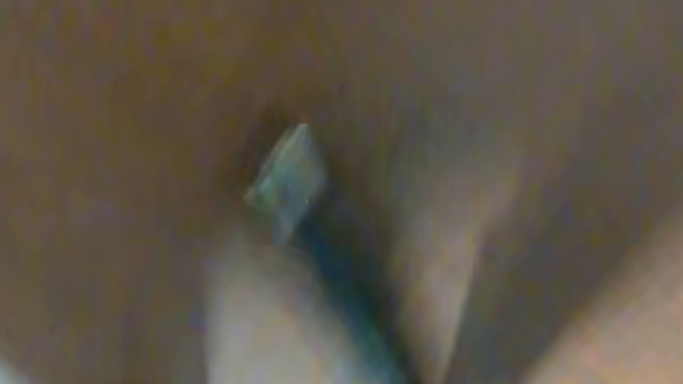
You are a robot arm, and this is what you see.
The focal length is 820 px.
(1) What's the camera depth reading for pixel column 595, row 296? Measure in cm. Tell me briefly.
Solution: Close to 10.0cm.
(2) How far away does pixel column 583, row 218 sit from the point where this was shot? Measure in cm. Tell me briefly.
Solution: It's about 9.3cm away.
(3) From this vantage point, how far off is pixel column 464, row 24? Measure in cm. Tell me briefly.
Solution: 7.6cm, roughly.
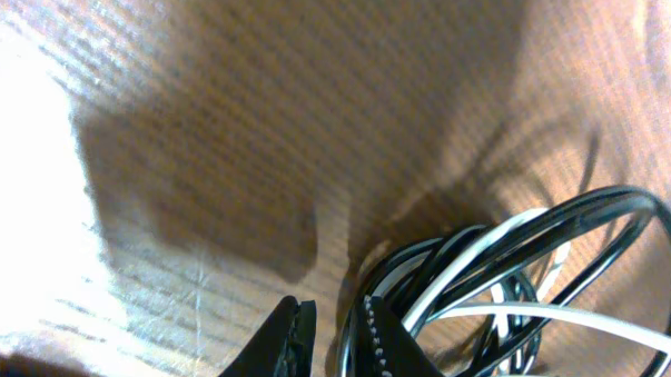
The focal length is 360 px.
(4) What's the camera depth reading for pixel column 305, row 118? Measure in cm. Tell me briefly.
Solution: Close to 8.8cm.
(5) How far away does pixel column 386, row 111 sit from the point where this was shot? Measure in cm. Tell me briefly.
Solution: It's about 9.5cm away.
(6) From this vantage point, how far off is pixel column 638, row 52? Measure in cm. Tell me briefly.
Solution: 12.1cm, roughly.
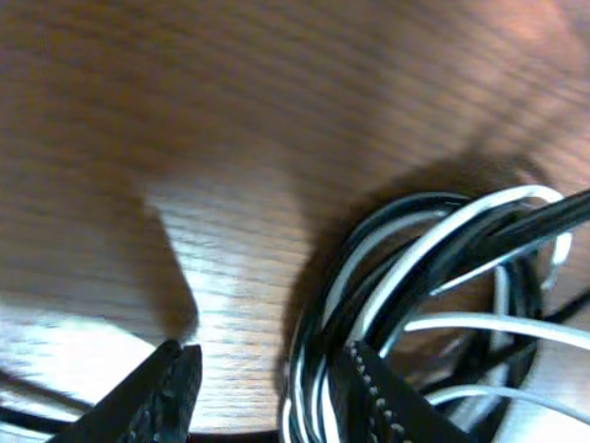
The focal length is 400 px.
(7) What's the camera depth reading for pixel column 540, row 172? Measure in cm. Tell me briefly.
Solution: Close to 11.7cm.
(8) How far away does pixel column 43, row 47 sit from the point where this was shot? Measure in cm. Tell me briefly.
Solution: It's about 5.9cm away.
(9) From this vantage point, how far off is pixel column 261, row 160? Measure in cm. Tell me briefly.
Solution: 8.2cm, roughly.
